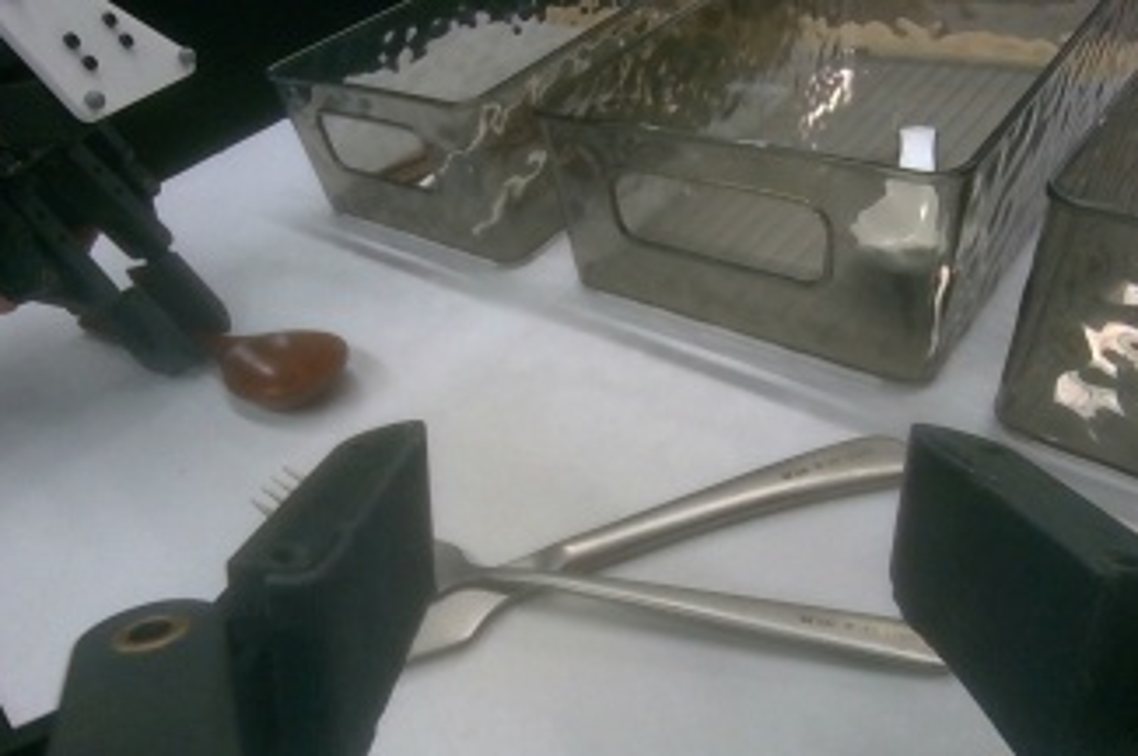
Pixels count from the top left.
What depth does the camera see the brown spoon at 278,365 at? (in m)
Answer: The camera is 0.293 meters from the brown spoon at 278,365.
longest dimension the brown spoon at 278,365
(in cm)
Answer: That's around 4.6 centimeters.
